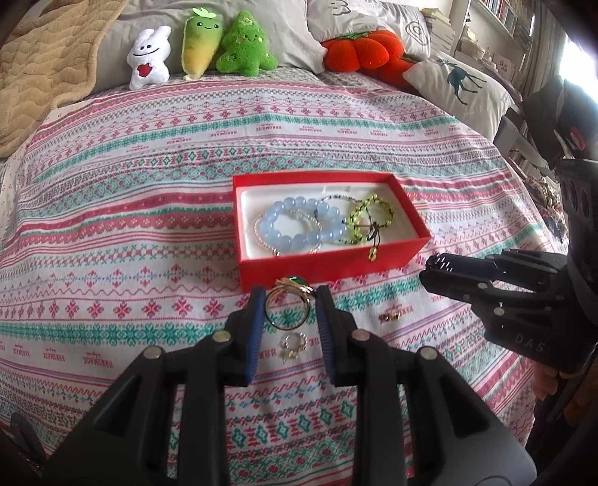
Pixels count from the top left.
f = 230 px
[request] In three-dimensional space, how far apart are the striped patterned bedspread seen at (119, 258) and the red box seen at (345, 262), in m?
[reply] About 0.214 meters
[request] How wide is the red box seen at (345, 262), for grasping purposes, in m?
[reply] About 0.109 meters
